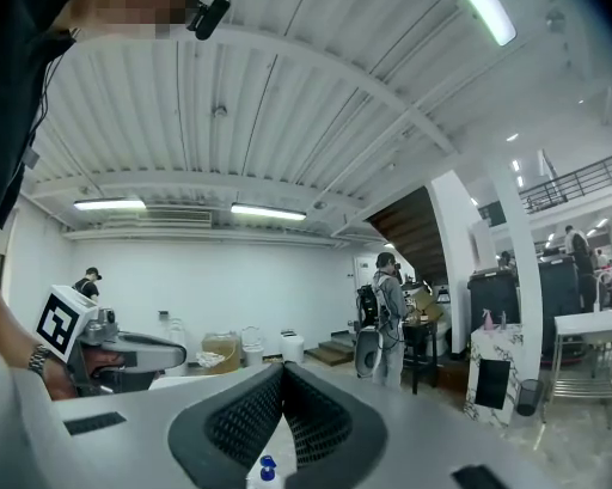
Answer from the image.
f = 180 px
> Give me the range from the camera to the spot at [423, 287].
Around 3.2 metres
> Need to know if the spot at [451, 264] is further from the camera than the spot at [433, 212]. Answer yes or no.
No
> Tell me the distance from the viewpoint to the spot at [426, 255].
Around 3.6 metres
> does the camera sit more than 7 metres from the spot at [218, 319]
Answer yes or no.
No
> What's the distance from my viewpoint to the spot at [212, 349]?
Around 2.2 metres
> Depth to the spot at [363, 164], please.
Around 2.4 metres
